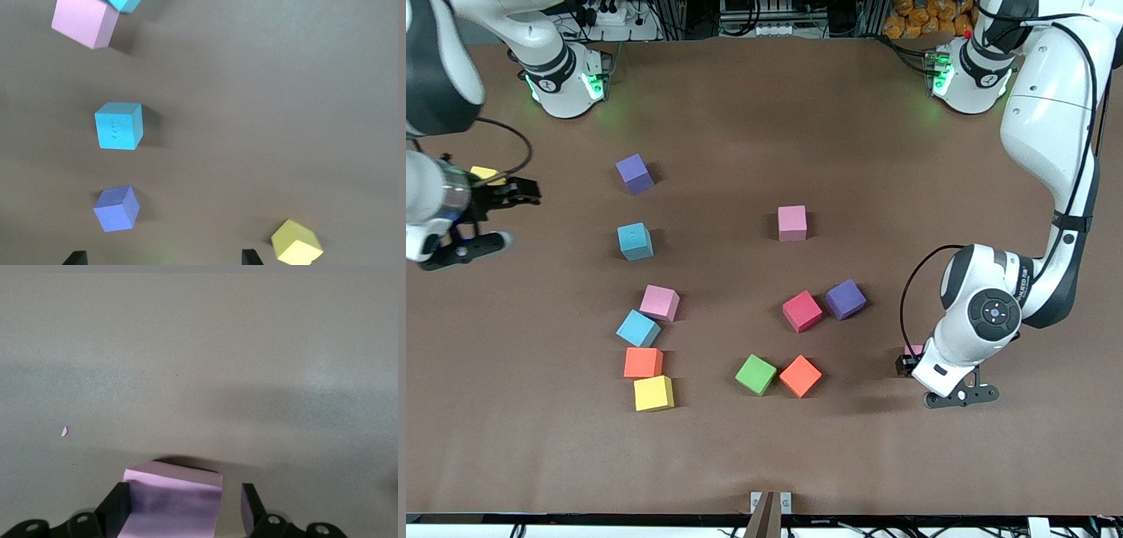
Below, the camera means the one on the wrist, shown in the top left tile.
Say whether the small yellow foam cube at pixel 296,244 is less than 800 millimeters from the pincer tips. Yes
